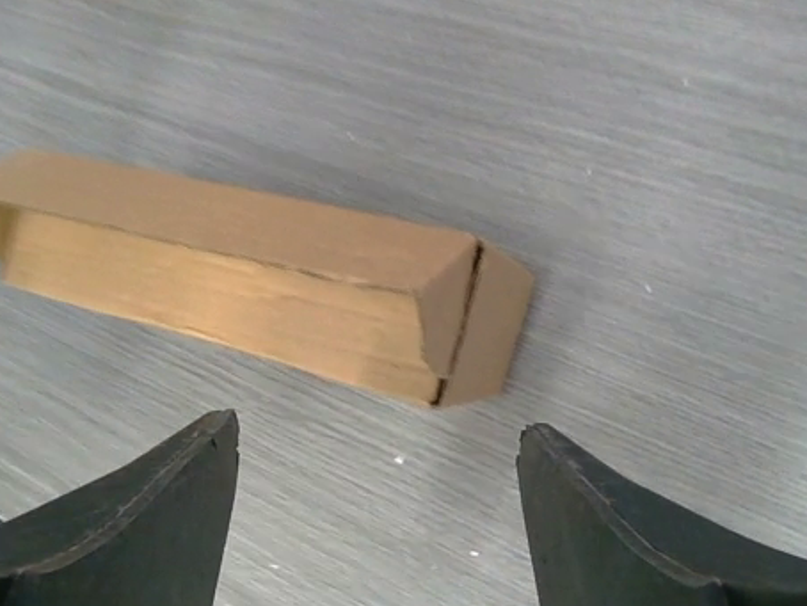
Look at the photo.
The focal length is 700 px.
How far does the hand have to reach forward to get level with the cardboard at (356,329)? 0.059 m
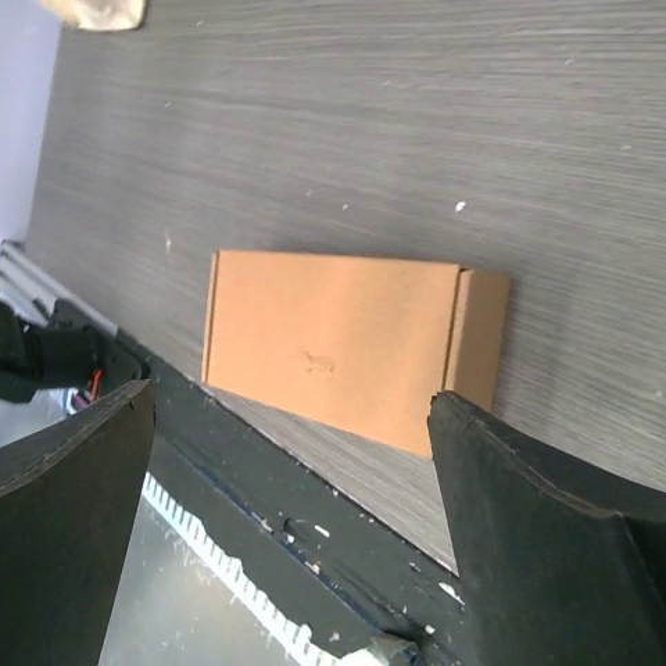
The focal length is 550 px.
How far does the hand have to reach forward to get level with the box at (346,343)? 0.096 m
